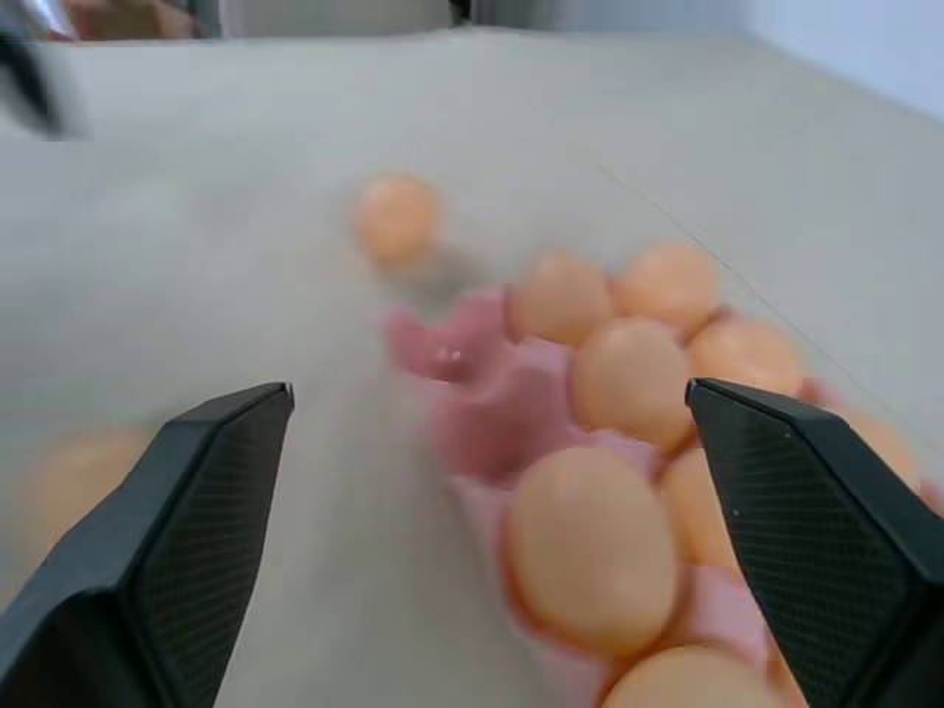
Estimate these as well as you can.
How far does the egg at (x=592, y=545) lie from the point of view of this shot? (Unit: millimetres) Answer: 133 mm
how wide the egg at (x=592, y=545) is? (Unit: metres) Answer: 0.039 m
